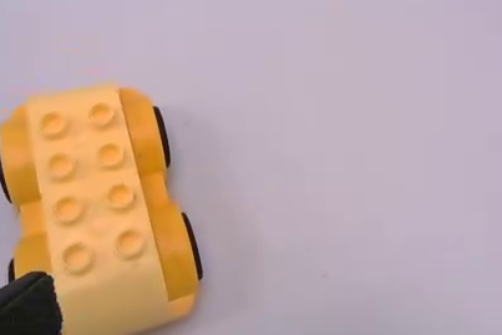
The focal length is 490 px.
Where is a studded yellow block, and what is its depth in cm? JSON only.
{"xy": [81, 153], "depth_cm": 16.6}
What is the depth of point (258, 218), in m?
0.21
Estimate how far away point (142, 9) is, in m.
0.25
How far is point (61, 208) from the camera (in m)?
0.15
